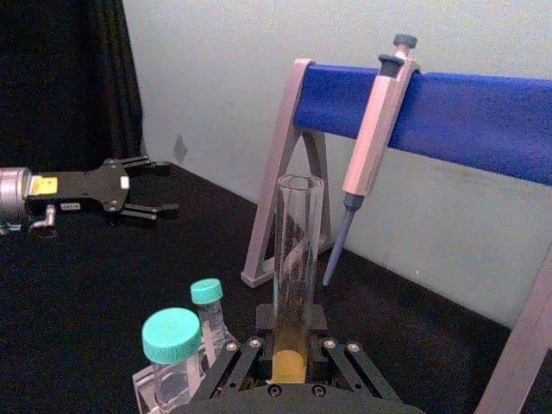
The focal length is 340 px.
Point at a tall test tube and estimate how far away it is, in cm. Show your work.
Position in the image: (290, 353)
Edges: (274, 278), (314, 280)
Apparent size = √((314 − 274)² + (280 − 278)²) = 40 px
Physical size ≈ 1.5 cm
Depth = focal length × physical size ÷ apparent size = 340 × 1.5 ÷ 40 = 12.8 cm
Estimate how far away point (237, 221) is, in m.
0.602
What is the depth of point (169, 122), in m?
0.852
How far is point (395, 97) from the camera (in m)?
0.278
